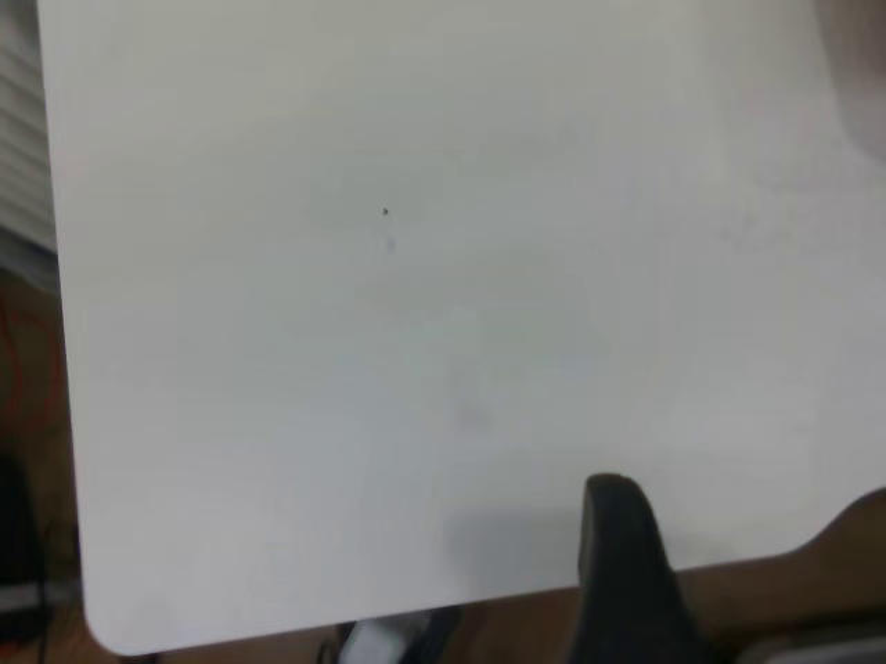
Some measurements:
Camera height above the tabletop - 48 centimetres
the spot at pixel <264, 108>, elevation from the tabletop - 0 centimetres
